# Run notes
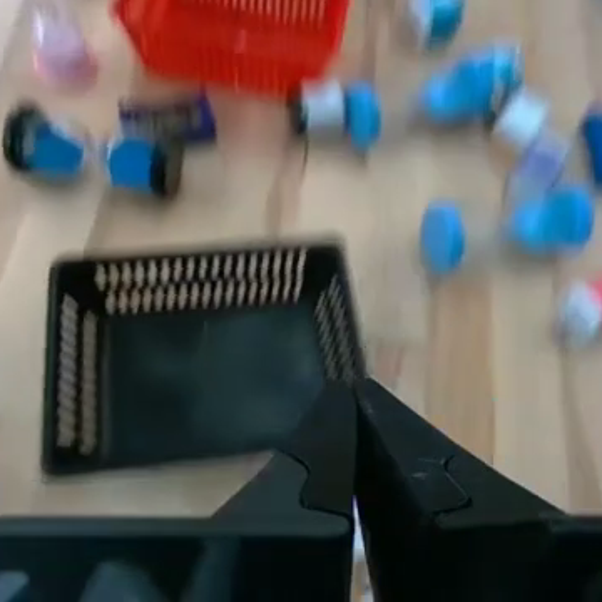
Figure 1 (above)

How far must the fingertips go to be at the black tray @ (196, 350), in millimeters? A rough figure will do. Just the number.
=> 223
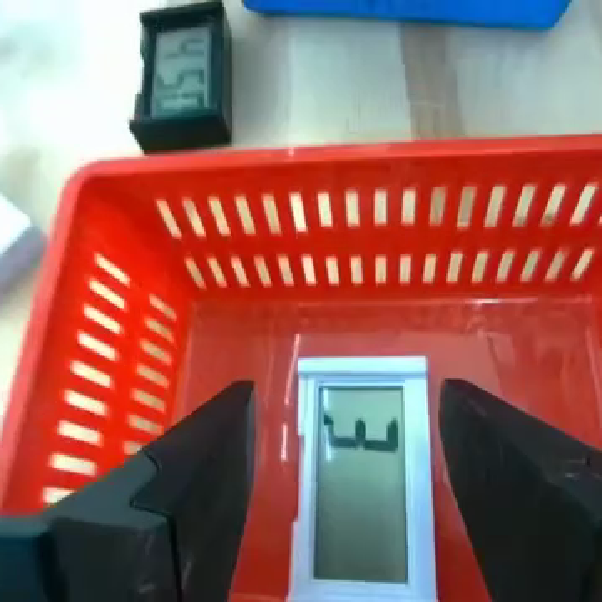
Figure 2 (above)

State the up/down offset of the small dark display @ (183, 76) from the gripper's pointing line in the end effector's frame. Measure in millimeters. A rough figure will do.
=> up 67
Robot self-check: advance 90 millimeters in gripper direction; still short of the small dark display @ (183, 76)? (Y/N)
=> Y
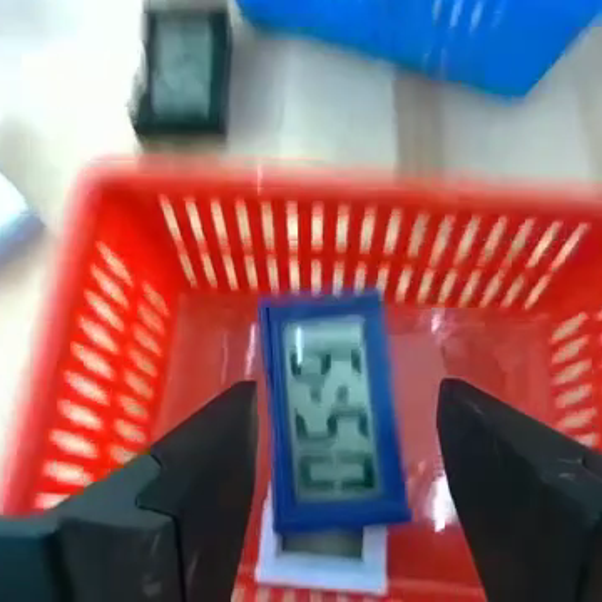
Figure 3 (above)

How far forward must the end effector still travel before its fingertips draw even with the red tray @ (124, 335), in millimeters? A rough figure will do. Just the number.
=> 44
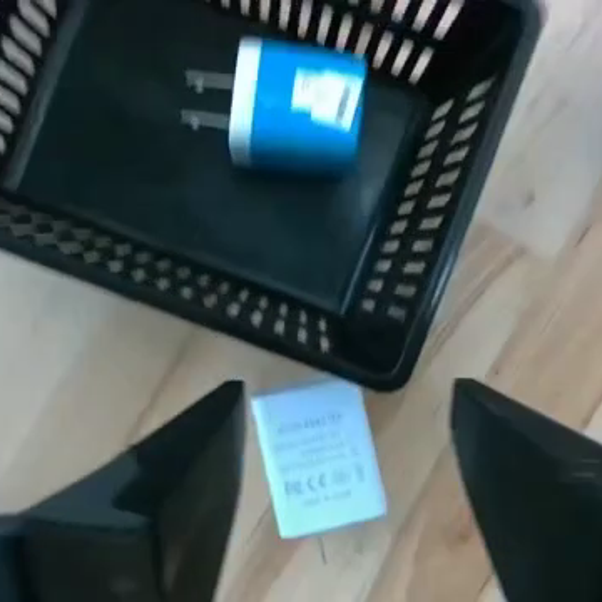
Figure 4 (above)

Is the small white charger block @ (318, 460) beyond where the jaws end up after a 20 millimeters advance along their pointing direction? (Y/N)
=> Y
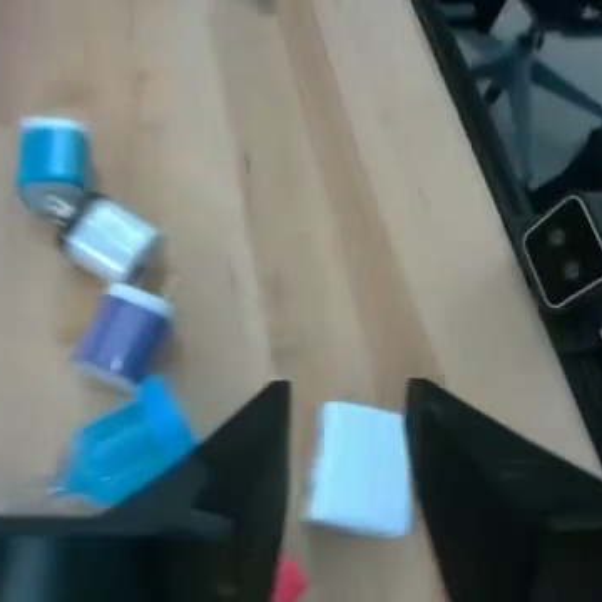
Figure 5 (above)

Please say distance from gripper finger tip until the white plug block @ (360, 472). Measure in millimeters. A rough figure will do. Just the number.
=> 105
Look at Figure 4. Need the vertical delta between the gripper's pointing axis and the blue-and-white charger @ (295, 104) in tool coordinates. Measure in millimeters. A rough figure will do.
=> up 57
